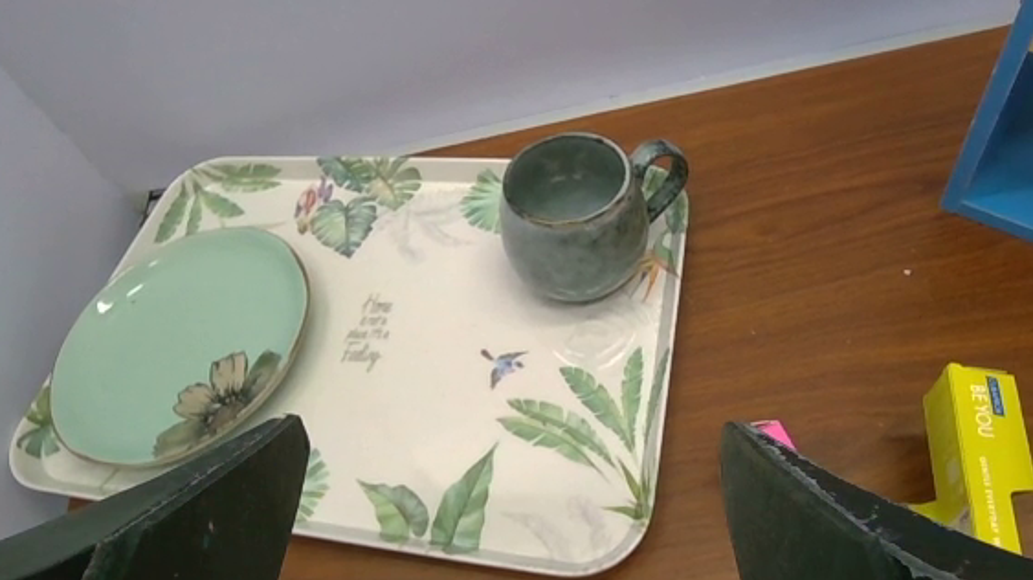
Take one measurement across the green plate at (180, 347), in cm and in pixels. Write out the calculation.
Actual span ≈ 19.8 cm
Opposite edges: (74, 454), (284, 244)
Apparent span = √((284 - 74)² + (454 - 244)²) = 297 px
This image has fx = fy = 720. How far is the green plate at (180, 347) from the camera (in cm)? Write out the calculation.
Depth = focal length · actual span / apparent span = 720 · 19.8 / 297 = 48.0 cm
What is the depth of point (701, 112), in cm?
58.5
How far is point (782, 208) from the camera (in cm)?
51.6
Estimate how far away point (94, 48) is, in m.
0.55
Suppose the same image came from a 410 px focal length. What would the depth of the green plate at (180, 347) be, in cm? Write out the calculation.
Depth = focal length · actual span / apparent span = 410 · 19.8 / 297 = 27.3 cm
